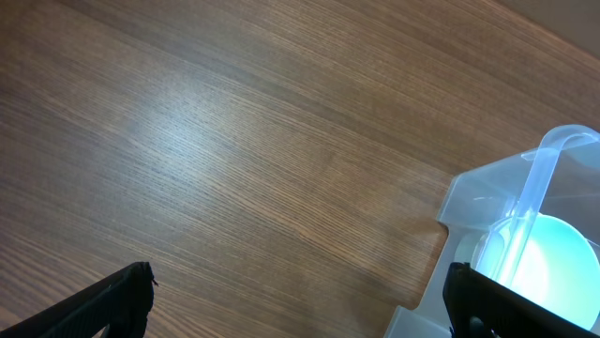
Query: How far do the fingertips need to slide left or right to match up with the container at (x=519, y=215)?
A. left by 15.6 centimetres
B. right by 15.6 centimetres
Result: B
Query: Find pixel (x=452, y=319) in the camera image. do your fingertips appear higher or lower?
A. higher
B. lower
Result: A
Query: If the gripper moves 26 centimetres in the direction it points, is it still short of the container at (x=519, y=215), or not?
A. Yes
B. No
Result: B
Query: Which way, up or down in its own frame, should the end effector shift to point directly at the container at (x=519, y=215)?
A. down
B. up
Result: A
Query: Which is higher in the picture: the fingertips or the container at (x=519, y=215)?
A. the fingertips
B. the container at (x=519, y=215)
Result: B
